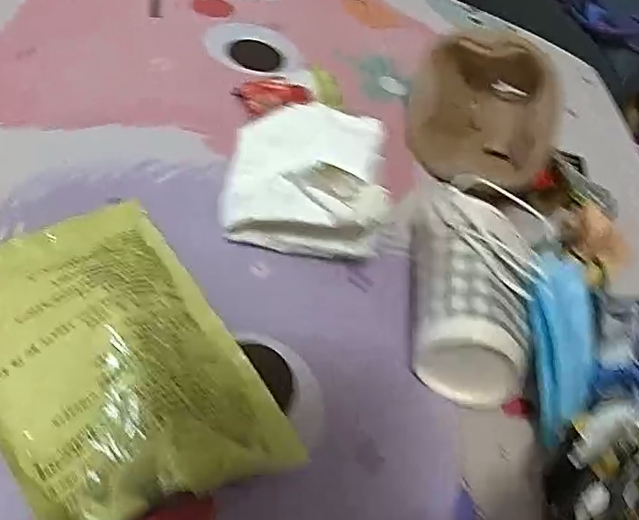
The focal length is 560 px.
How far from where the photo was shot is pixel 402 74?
426 mm

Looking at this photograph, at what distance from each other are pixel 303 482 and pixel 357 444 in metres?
0.032

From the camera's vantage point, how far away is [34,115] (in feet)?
0.948

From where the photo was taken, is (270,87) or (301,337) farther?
(270,87)

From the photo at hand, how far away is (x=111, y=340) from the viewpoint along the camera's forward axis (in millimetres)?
203

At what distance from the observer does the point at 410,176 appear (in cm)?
35.6

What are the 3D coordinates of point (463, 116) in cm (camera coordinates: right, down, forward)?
(10.1, -10.1, 37.4)

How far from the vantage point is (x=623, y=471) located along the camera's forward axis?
0.754ft

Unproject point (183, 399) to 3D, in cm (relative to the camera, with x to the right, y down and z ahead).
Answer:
(-4.9, 5.0, 19.5)

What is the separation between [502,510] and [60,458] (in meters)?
0.208

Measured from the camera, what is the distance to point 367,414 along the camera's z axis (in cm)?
25.2

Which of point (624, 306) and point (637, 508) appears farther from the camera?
point (624, 306)

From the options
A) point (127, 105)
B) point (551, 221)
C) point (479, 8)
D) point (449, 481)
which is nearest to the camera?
point (449, 481)

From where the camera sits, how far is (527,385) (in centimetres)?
29.3

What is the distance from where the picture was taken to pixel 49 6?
14.04 inches

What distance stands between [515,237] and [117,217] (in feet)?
0.648

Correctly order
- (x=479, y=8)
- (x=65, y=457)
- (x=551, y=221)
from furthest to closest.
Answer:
1. (x=479, y=8)
2. (x=551, y=221)
3. (x=65, y=457)

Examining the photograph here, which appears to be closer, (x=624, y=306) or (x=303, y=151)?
(x=303, y=151)

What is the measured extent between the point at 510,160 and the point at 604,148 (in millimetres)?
221

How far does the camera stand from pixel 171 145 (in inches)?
12.02

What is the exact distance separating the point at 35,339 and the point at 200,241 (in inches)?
3.88

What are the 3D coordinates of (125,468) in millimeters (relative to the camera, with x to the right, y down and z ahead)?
(-67, 72, 178)

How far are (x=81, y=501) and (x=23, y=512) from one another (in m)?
0.033
